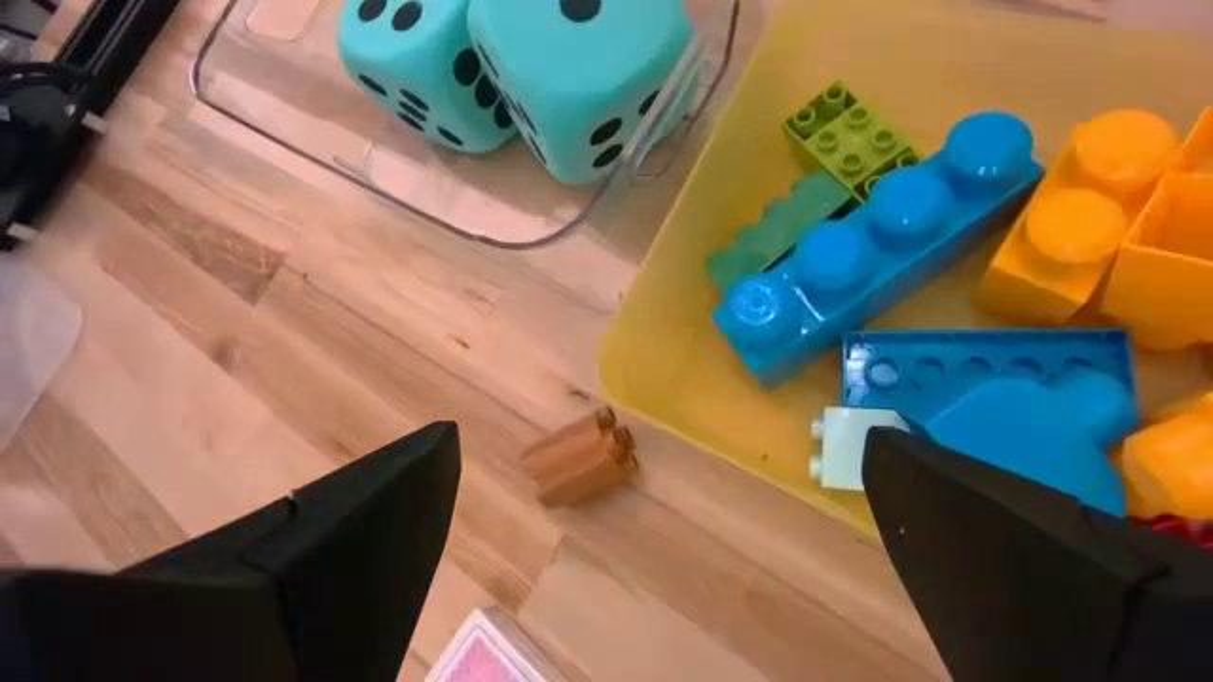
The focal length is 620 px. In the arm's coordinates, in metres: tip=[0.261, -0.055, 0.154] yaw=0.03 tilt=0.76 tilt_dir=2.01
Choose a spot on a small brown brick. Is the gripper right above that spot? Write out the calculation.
Small brown brick: pixel (579, 459)
Going straight down, the gripper lands at: (775, 509)
Gap right in the image ≈ -0.076 m
Gap up in the image ≈ 0.021 m
Image right, in the arm's axes = (cos(yaw), sin(yaw)) = (cos(0.03), sin(0.03)) = (1.000, 0.030)
Image up, in the arm's axes = (-sin(yaw), cos(yaw)) = (-0.030, 1.000)
Move = gap right · image right + gap up · image up = -0.076 · (1.000, 0.030) + 0.021 · (-0.030, 1.000) = (-0.077, 0.019) m
Target = tip + move = (0.261, -0.055) + (-0.077, 0.019) = (0.184, -0.036) m
Distance to move = √((-0.077)² + 0.019²) = 0.079 m
Lined up (within 0.02 m)? 0.079 ≥ 0.02, so no
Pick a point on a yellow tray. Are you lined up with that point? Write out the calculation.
Yellow tray: pixel (664, 360)
Going straight down, the gripper lands at: (775, 509)
Gap right in the image ≈ -0.040 m
Gap up in the image ≈ 0.063 m
Image right, in the arm's axes = (cos(yaw), sin(yaw)) = (cos(0.03), sin(0.03)) = (1.000, 0.030)
Image up, in the arm's axes = (-sin(yaw), cos(yaw)) = (-0.030, 1.000)
Move = gap right · image right + gap up · image up = -0.040 · (1.000, 0.030) + 0.063 · (-0.030, 1.000) = (-0.042, 0.062) m
Target = tip + move = (0.261, -0.055) + (-0.042, 0.062) = (0.219, 0.007) m
Distance to move = √((-0.042)² + 0.062²) = 0.075 m
Lined up (within 0.02 m)? 0.075 ≥ 0.02, so no
